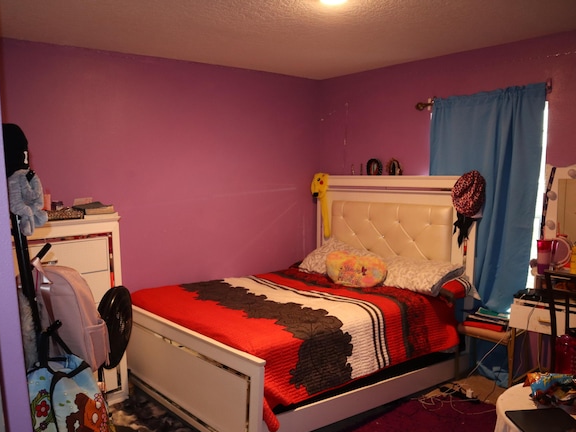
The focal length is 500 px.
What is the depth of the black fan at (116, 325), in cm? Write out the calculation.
Opposite edges: (114, 286), (114, 367)
Real span ≈ 37.3 cm
Span in the image = 367 - 286 = 81 px
Distance = focal length * real span / span in the image = 500 * 37.3 / 81 = 230.2 cm
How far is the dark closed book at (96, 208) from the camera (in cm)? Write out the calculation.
Opposite edges: (73, 208), (114, 208)
Real span ≈ 27.4 cm
Span in the image = 114 - 73 = 41 px
Distance = focal length * real span / span in the image = 500 * 27.4 / 41 = 334.1 cm
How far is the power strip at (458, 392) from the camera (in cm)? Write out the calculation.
Opposite edges: (439, 388), (477, 396)
Real span ≈ 27.4 cm
Span in the image = sqrt((477 - 439)^2 + (396 - 388)^2) = 39 px
Distance = focal length * real span / span in the image = 500 * 27.4 / 39 = 351.3 cm
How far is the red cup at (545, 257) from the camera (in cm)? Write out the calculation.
Opposite edges: (543, 239), (542, 274)
Real span ≈ 23.0 cm
Span in the image = sqrt((543 - 542)^2 + (274 - 239)^2) = 35 px
Distance = focal length * real span / span in the image = 500 * 23.0 / 35 = 328.6 cm
